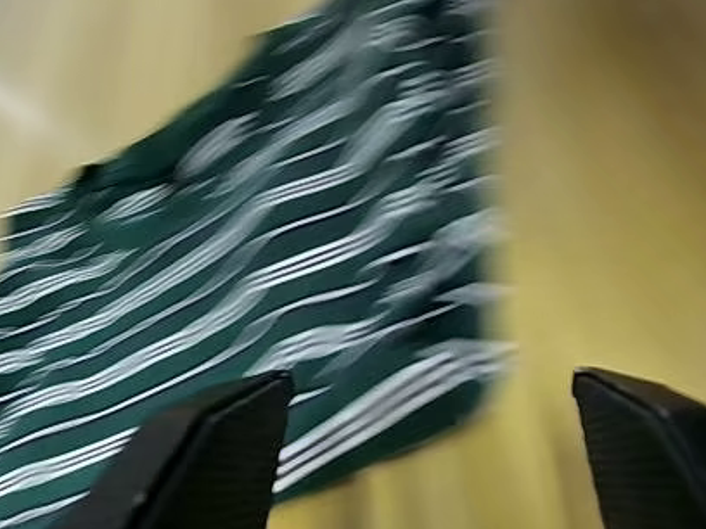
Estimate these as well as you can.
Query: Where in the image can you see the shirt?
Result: (255, 268)
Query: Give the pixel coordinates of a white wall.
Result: Not found
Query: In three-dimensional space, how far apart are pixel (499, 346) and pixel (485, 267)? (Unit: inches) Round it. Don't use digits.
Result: One inch
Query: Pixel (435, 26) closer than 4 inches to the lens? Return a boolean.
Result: False
